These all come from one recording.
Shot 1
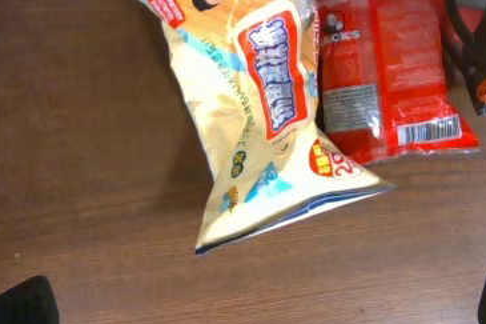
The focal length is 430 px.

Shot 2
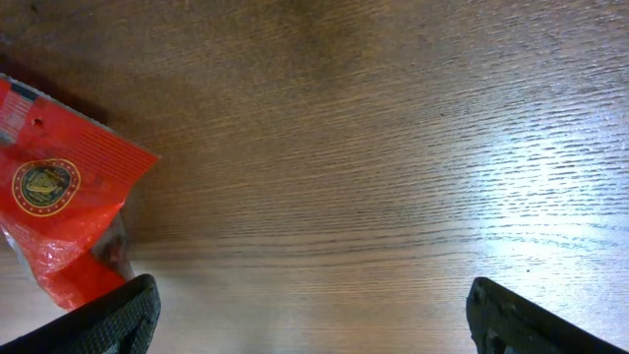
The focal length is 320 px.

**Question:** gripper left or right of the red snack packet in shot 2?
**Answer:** right

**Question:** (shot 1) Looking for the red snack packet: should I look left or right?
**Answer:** right

